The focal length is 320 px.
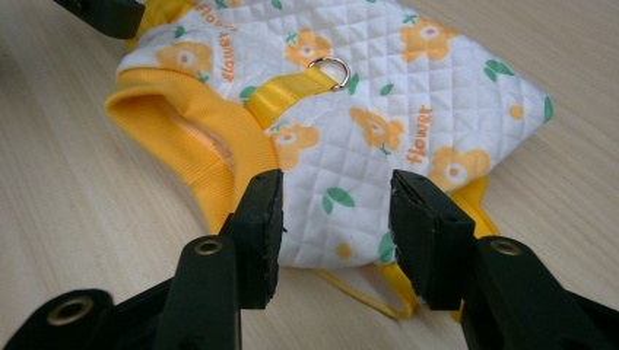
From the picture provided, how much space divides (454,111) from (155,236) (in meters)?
0.16

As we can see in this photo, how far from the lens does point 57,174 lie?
0.18 m

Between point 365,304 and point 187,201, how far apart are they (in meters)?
0.10

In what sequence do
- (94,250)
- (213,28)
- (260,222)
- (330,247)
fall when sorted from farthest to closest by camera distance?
1. (213,28)
2. (94,250)
3. (330,247)
4. (260,222)

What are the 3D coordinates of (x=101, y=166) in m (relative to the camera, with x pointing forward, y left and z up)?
(0.180, 0.118, 0.004)

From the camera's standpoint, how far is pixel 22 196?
17.3 centimetres

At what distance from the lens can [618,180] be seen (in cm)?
17.5

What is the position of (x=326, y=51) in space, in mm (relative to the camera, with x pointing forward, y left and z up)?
(187, -10, 73)

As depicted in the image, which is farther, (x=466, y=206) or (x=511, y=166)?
(x=511, y=166)

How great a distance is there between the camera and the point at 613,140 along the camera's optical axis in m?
0.19

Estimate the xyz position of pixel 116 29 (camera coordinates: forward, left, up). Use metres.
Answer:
(0.137, 0.084, 0.063)

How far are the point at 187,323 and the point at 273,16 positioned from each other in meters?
0.19

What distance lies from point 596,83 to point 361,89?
0.16 metres

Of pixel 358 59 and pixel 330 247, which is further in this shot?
pixel 358 59

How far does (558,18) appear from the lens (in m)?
0.23

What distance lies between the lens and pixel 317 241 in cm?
13.5

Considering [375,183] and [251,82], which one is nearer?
[375,183]

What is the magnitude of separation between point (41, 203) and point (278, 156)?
5.32 inches

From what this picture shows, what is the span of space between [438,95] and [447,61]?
18 millimetres

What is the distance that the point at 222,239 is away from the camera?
0.07 m

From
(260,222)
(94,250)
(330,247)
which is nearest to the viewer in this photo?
(260,222)

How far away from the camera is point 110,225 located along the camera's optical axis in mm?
165

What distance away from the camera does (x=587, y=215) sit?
0.17 metres
